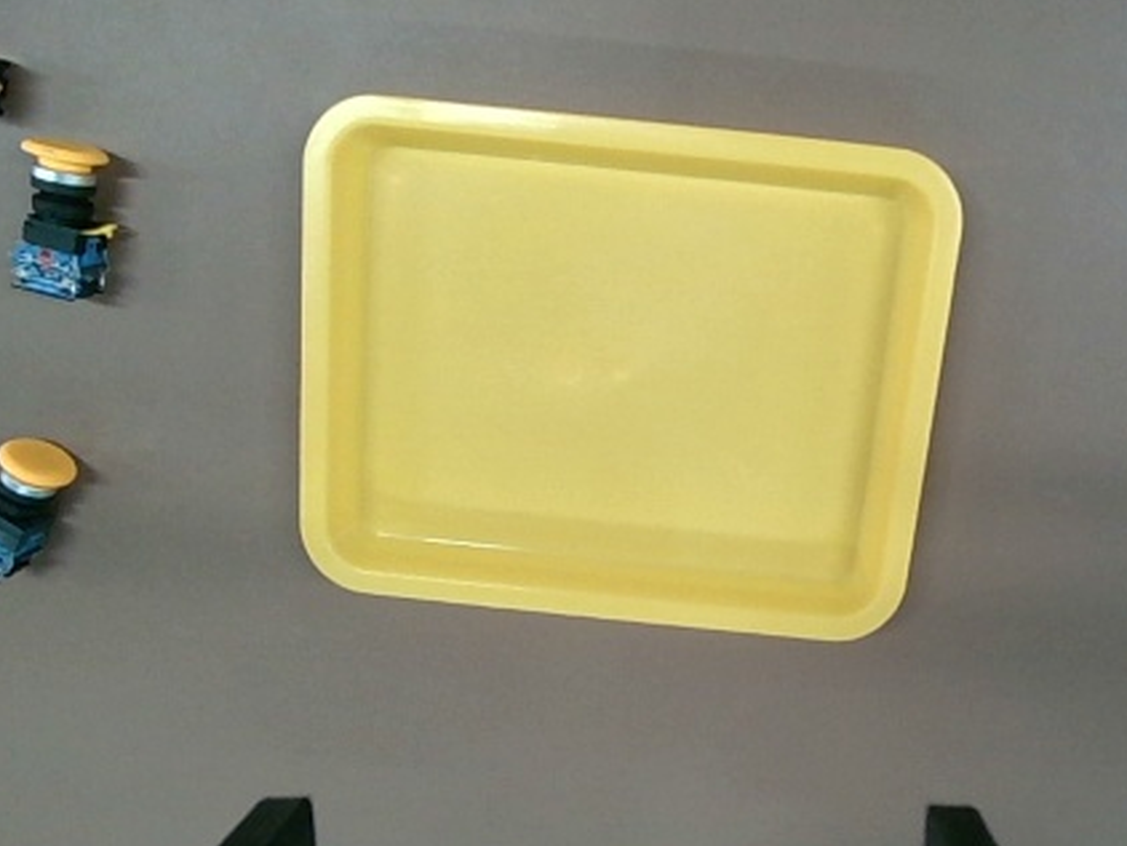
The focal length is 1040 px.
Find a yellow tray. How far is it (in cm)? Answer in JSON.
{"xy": [620, 361], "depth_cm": 56.6}
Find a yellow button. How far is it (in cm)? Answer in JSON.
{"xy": [38, 463], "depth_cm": 56.8}
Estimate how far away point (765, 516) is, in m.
0.586
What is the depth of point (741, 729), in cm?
61.7
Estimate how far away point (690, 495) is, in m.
0.583
